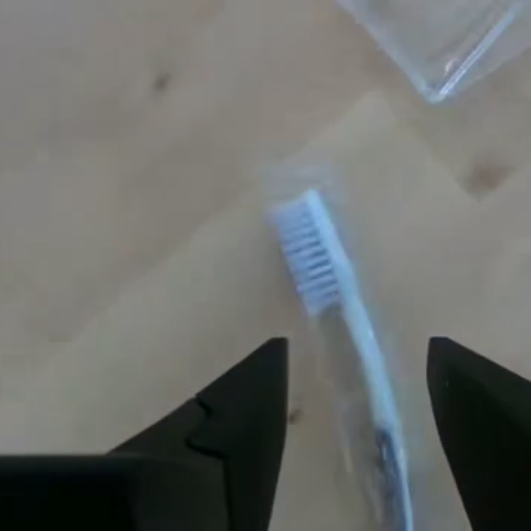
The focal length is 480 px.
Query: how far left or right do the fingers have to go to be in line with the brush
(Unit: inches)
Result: 0.4in to the left
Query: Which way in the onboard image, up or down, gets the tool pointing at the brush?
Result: Up
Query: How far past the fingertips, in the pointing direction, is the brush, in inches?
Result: 1.3in
